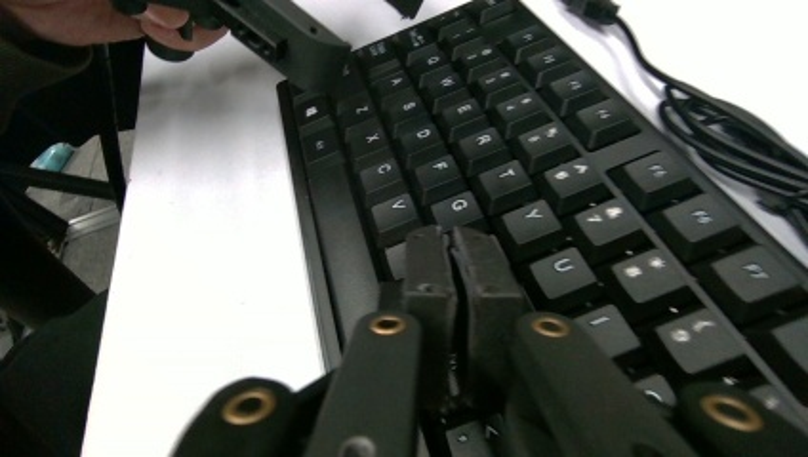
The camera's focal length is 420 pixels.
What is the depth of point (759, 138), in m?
0.140
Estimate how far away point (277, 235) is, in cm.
17.1
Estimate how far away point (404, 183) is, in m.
0.150
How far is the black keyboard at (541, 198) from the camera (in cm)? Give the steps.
Actual span ≈ 15.8 cm
Opposite edges: (293, 164), (761, 229)
Span in the image = √((761 - 293)² + (229 - 164)²) = 472 px
Depth = focal length · actual span / span in the image = 420 · 15.8 / 472 = 14.1 cm
